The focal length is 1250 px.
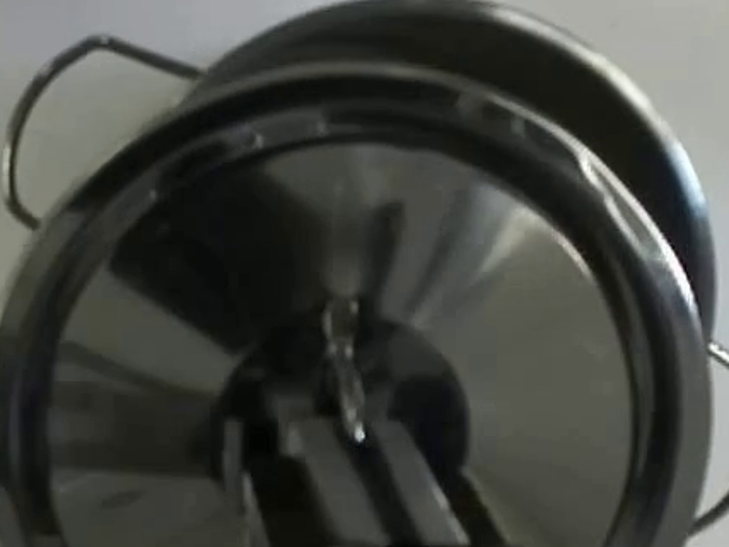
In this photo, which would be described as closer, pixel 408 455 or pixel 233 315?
pixel 408 455

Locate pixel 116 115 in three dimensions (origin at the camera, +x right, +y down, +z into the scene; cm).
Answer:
(-5.1, -3.3, 25.8)

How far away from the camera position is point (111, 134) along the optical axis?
259mm

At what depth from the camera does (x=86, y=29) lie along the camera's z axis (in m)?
0.26

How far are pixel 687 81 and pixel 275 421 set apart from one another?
0.458ft

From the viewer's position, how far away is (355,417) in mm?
172

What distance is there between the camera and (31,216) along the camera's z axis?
0.26 m

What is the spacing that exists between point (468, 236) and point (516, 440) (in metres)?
0.03

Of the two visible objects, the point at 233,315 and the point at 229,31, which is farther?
the point at 229,31

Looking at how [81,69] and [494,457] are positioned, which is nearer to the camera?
[494,457]

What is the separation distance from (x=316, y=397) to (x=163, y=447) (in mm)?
25

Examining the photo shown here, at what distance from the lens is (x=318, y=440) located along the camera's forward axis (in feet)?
0.54

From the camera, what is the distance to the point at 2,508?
0.18 m

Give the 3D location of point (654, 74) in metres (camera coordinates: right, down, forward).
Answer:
(0.057, -0.040, 0.276)

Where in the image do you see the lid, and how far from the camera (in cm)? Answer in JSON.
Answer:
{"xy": [369, 238], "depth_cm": 18.5}

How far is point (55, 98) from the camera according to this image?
0.26m

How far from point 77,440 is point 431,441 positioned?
0.05m

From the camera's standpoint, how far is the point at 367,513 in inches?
5.67
